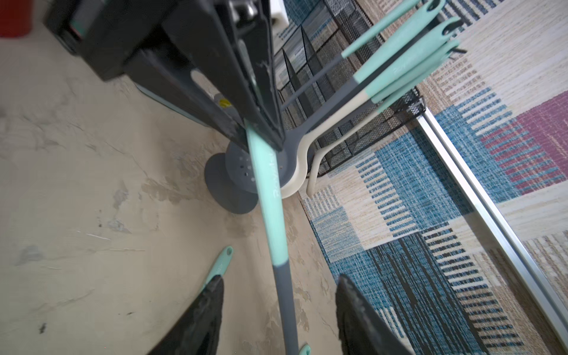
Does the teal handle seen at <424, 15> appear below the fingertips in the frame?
no
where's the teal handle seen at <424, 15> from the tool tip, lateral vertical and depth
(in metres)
0.16 to the right / 0.14 up / 0.21 forward
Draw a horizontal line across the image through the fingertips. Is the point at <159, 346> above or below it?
below
